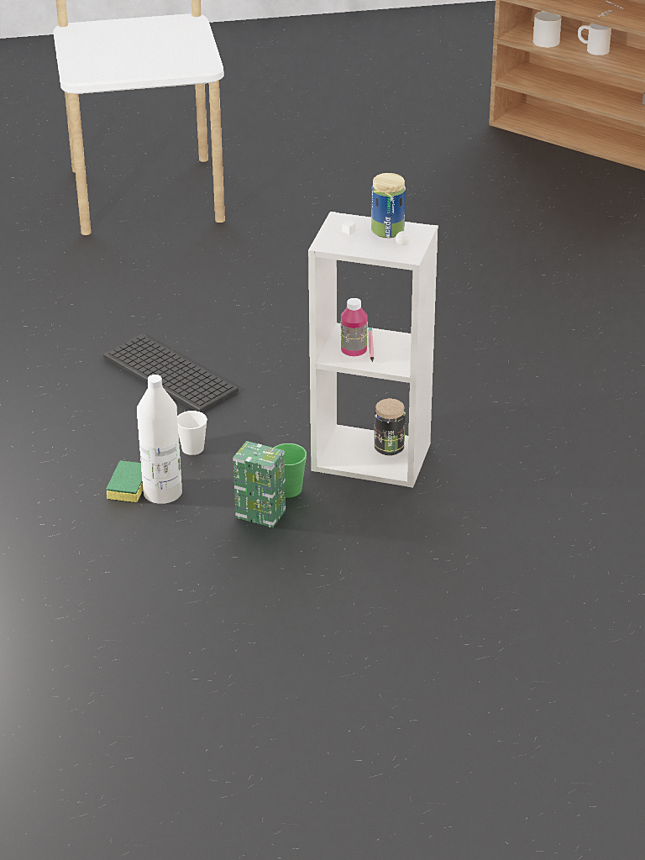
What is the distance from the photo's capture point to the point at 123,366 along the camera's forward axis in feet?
14.88

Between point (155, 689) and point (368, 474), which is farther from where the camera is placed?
point (368, 474)

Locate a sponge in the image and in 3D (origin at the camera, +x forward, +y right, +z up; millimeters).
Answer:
(126, 482), at (4114, -445, -119)

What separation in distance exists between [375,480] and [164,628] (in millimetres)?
672

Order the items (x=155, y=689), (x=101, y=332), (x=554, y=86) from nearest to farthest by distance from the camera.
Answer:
(x=155, y=689) → (x=101, y=332) → (x=554, y=86)

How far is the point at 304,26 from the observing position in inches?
246.70

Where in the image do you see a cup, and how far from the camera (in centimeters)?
(191, 432), 419.8 centimeters

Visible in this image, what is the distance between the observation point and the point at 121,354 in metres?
4.57

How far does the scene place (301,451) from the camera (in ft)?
13.46

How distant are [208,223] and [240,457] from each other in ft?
4.46

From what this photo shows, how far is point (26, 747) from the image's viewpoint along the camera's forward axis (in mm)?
3484

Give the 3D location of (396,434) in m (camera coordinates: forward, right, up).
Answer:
(4.180, 0.171, -0.011)

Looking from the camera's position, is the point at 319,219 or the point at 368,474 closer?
the point at 368,474

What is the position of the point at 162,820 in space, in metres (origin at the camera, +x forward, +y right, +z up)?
(3.333, -0.294, -0.717)

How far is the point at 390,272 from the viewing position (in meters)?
4.92

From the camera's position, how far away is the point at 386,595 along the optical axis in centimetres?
383.7

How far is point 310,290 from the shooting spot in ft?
12.83

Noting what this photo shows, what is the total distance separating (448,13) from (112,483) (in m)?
2.89

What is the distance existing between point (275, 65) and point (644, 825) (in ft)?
11.14
